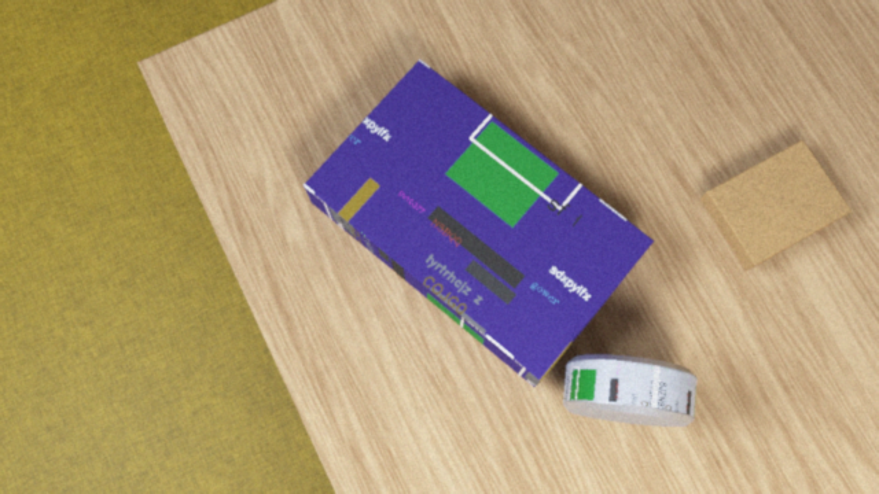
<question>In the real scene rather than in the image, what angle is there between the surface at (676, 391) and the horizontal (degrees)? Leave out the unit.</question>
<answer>32</answer>
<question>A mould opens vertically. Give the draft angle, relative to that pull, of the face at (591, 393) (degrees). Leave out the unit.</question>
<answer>46</answer>
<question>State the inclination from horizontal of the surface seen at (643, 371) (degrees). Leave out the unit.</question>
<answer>1</answer>
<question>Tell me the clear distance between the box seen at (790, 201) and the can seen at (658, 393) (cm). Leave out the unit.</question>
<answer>10.0</answer>
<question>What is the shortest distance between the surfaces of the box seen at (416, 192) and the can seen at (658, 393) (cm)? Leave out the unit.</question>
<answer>0.6</answer>
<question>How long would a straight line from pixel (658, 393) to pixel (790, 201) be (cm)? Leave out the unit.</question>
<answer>19.8</answer>
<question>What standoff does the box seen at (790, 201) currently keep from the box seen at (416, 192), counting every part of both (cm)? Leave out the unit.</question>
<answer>6.2</answer>
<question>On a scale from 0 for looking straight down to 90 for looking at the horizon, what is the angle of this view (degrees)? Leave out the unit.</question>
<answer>14</answer>
